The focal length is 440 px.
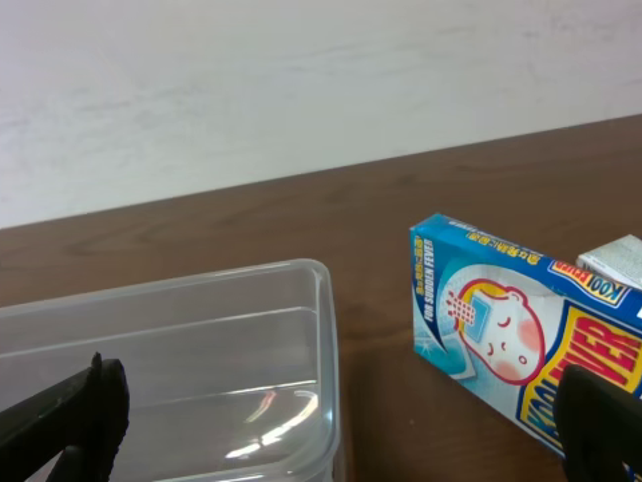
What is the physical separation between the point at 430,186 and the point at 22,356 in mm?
418

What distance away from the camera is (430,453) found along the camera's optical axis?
244 millimetres

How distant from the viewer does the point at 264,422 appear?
0.28m

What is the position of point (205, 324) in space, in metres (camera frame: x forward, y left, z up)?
(0.267, 0.070, -0.051)

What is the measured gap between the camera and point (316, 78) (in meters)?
0.54

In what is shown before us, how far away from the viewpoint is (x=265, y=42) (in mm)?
516

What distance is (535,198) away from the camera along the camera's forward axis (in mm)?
448

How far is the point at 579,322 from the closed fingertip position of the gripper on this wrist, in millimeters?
146

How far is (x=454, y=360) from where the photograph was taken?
0.27 meters

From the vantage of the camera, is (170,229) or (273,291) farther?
(170,229)

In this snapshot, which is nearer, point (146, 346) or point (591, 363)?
point (591, 363)

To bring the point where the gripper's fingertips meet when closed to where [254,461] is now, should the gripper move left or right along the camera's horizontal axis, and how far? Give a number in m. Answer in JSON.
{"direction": "left", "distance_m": 0.044}

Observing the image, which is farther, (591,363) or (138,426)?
(138,426)

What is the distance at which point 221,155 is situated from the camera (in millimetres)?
593

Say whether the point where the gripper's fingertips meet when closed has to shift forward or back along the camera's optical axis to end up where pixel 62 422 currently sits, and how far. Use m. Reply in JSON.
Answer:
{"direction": "back", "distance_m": 0.019}

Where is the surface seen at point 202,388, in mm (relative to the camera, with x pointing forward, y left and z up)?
(305, 82, -103)

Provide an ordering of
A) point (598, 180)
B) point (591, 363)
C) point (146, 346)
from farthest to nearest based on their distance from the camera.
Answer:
point (598, 180)
point (146, 346)
point (591, 363)

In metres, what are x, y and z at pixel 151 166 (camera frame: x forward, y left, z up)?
(0.603, 0.231, 0.102)

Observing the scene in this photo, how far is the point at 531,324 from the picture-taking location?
0.21 m

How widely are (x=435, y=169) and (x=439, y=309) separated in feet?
1.06

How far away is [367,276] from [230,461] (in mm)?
190

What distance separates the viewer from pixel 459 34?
508mm

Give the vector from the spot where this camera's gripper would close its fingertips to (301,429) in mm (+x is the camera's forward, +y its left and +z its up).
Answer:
(178, 16, -83)

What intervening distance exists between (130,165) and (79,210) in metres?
0.11

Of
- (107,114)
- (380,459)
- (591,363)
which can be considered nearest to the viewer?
(591,363)

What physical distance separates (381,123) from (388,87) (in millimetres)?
46

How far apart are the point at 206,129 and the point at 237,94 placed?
64 millimetres
